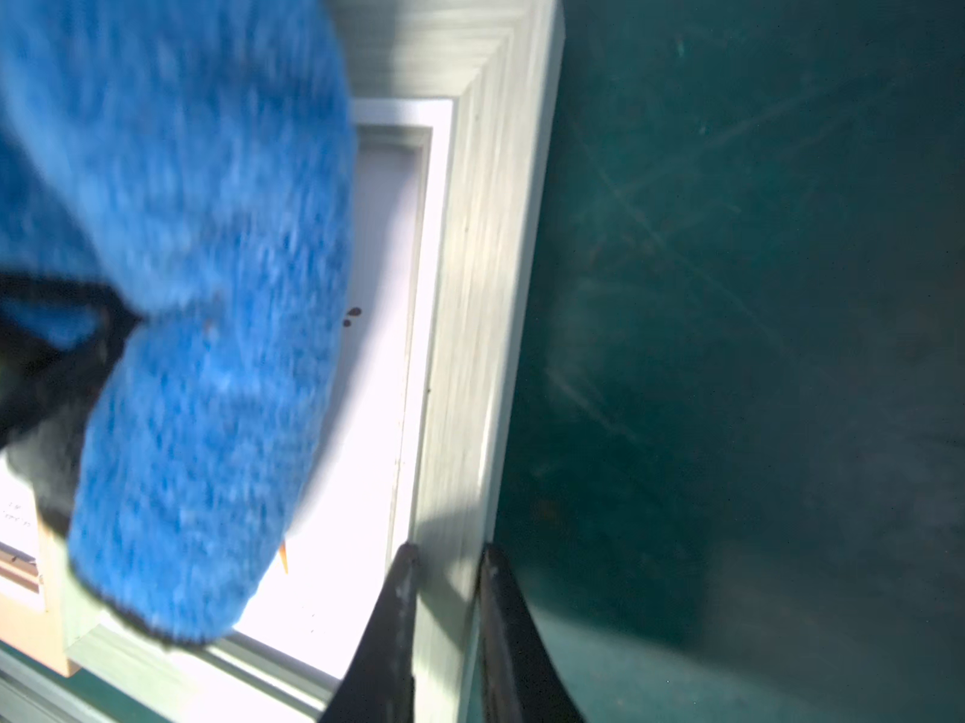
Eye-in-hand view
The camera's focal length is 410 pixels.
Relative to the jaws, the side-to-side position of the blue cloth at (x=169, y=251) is 0.04 m left.
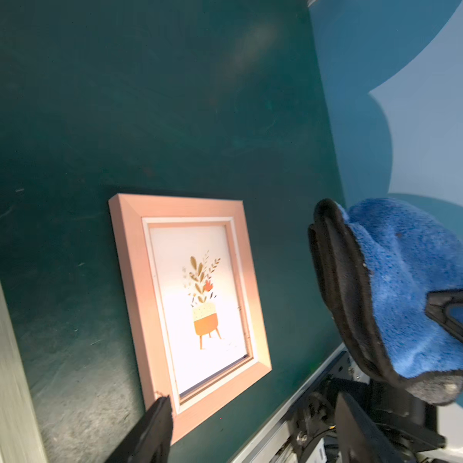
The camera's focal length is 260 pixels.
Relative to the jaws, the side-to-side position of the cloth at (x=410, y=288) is 0.10 m right.
